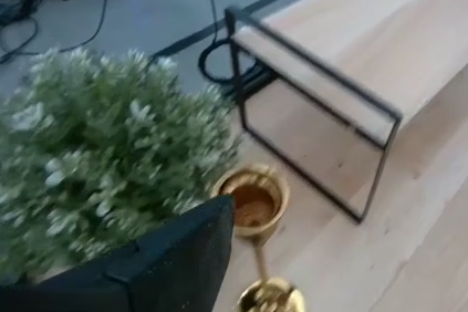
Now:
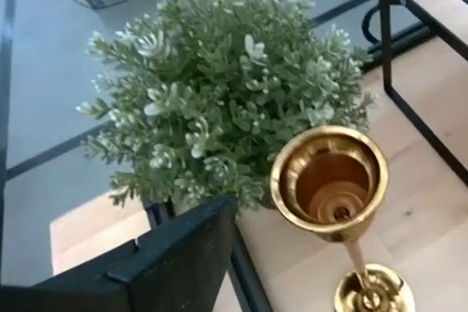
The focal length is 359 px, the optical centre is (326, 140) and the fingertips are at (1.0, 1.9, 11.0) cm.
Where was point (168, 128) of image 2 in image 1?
[59, 195]
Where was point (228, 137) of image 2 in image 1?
[123, 193]
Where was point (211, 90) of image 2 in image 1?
[104, 152]
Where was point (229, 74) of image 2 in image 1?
[117, 137]
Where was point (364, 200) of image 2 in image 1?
[270, 212]
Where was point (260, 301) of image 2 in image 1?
out of view
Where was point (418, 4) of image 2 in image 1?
[265, 60]
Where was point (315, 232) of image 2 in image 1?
[242, 237]
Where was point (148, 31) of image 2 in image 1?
[20, 106]
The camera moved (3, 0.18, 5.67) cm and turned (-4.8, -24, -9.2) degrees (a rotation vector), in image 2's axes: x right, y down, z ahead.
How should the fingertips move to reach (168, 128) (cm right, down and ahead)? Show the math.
Match in image 1: (59, 195)
Lens distortion: small
Corrected for the turn = (59, 195) rotated by (4.8, 24, 9.2) degrees = (244, 133)
Disparity in x = 244 - 168 = 76 px
Pixels from centre = 244 - 326 = -82 px
Depth = (focal length * move right - pixels from centre * move ahead) / disparity = (359 * 3 - (-82) * 5.67) / 76 = (1077 - (-464.94)) / 76 = 1541.94 / 76 = 20.3 cm
Right of the camera = (x - centre x) * depth / focal length = (168 - 326) * 20.3 / 359 = -8.9 cm
Down from the camera = (y - centre y) * depth / focal length = (128 - 140) * 20.3 / 359 = -0.7 cm
Offset = (right, down, depth) - fingertips = (-8.9, -0.7, 20.3) - (1.0, 1.9, 11.0) = (-9.9, -2.6, 9.3) cm
Is that point where the fingertips would close? no
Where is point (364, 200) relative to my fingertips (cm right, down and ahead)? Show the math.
Match in image 1: (270, 212)
Lens distortion: small
Corrected for the turn = (270, 212) rotated by (4.8, 24, 9.2) degrees = (414, 184)
Disparity in x = 414 - 364 = 50 px
Pixels from centre = 414 - 326 = 88 px
Depth = (focal length * move right - pixels from centre * move ahead) / disparity = (359 * 3 - 88 * 5.67) / 50 = (1077 - 498.96) / 50 = 578.04 / 50 = 11.6 cm
Right of the camera = (x - centre x) * depth / focal length = (364 - 326) * 11.6 / 359 = 1.2 cm
Down from the camera = (y - centre y) * depth / focal length = (200 - 140) * 11.6 / 359 = 1.9 cm
Offset = (right, down, depth) - fingertips = (1.2, 1.9, 11.6) - (1.0, 1.9, 11.0) = (0.2, 0.0, 0.6) cm
Is that point where the fingertips would close? maybe
